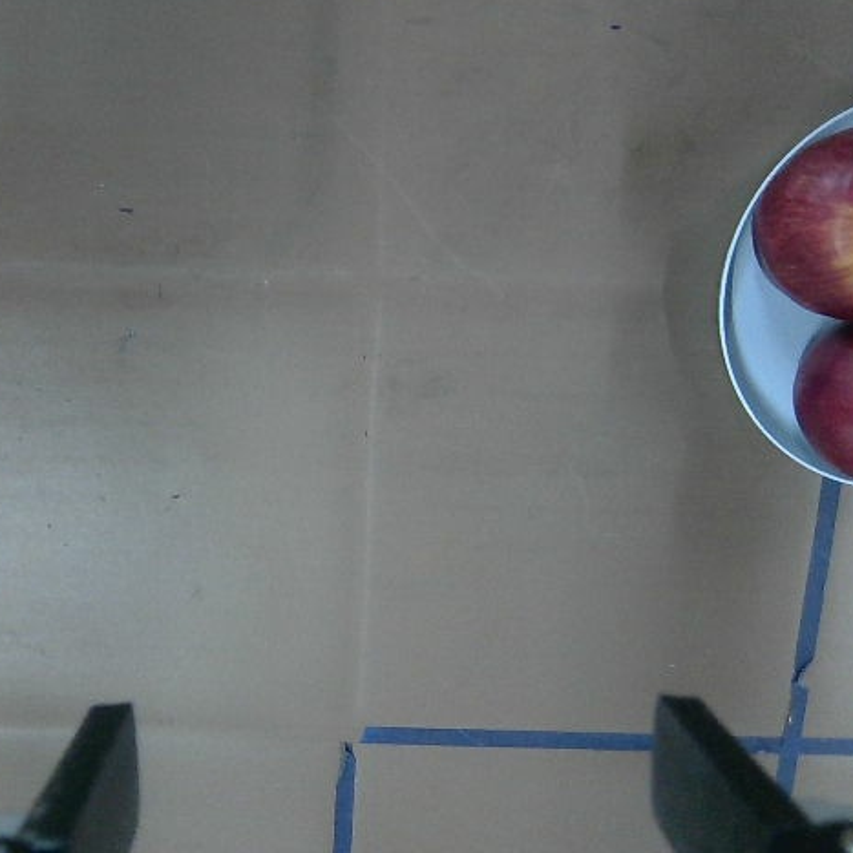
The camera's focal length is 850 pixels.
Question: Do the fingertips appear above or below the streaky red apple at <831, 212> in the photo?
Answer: below

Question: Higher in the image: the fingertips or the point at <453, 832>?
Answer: the fingertips

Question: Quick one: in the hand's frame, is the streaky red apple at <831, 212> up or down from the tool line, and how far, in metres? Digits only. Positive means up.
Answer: 0.12

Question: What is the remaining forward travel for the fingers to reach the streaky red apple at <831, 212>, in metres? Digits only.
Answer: 0.18

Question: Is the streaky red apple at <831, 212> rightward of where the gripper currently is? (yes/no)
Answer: yes

